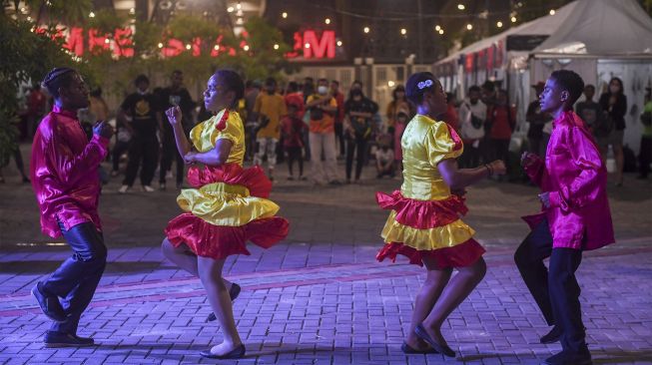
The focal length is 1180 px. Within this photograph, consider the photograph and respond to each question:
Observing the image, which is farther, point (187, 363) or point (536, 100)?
point (536, 100)

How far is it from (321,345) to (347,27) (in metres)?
50.1

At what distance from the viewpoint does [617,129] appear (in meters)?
19.5

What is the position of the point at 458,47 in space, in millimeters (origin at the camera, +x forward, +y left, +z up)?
(52719, -5913, 6024)

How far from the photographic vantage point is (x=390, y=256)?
6820 mm

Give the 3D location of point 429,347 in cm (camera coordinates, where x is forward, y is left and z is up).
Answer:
(685, -60, -96)

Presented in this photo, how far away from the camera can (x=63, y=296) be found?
278 inches

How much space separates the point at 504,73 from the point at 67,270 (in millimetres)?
18813

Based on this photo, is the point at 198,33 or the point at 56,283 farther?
the point at 198,33

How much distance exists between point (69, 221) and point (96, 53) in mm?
26135

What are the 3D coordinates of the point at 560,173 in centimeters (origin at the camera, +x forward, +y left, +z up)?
(645, -128, 5)

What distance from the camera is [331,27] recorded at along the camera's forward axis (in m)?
56.3

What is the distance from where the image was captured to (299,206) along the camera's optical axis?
16.1 m

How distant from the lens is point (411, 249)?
675 centimetres

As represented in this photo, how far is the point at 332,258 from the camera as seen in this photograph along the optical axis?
433 inches

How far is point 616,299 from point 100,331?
3783 mm

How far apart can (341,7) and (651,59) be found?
35.6 m

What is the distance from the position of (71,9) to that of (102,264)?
6.16 meters

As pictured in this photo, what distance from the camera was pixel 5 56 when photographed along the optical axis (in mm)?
12234

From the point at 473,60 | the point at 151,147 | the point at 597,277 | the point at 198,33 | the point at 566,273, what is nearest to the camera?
the point at 566,273

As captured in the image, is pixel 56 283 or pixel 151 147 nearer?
pixel 56 283

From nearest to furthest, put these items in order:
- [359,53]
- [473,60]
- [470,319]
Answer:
[470,319], [473,60], [359,53]

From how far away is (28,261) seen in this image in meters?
10.8
